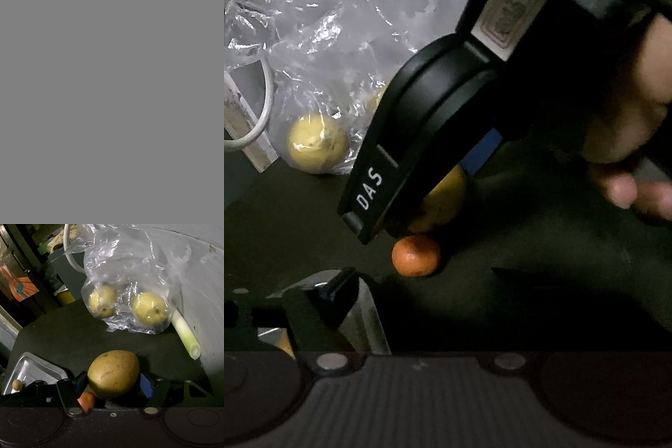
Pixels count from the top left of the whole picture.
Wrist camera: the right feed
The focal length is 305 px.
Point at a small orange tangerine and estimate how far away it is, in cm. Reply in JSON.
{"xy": [416, 254], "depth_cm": 17.5}
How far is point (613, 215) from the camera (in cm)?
17.5
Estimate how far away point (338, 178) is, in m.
0.288
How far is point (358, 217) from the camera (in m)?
0.114
